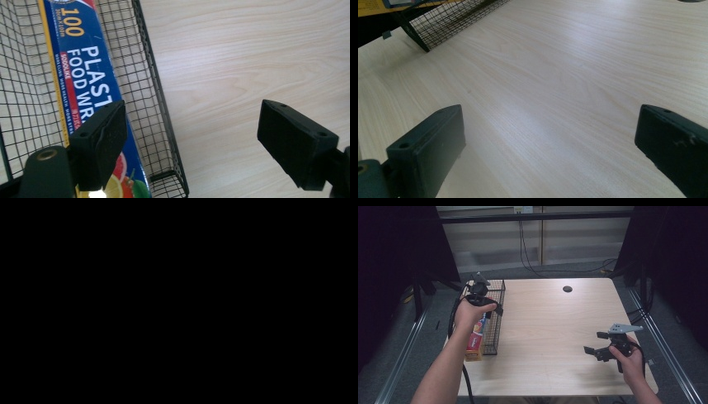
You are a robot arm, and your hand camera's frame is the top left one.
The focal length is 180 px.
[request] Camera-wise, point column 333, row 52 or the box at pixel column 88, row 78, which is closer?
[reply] the box at pixel column 88, row 78
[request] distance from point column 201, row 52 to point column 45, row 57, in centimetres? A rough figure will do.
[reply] approximately 21 cm
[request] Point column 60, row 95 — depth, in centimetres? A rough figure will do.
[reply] approximately 14 cm
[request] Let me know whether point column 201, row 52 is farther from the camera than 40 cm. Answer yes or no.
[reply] no
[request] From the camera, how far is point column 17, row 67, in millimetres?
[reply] approximately 224 mm
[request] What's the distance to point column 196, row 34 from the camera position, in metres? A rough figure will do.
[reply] approximately 0.27 m
